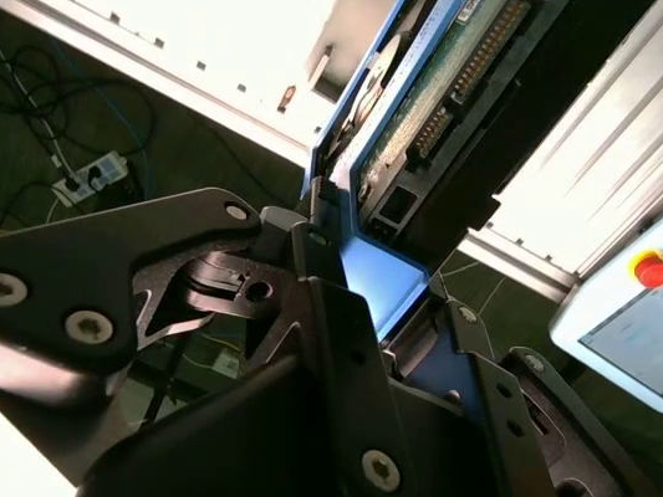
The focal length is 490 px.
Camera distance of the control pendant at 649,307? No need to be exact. ~0.51 meters
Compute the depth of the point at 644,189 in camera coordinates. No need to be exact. ~0.49 meters
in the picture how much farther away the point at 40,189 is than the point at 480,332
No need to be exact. ~1.30 meters
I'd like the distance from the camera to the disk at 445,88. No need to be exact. ~0.12 meters
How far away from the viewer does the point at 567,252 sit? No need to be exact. ~0.52 meters
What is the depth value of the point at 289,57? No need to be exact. ~0.44 meters
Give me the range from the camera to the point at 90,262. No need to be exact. ~0.08 meters
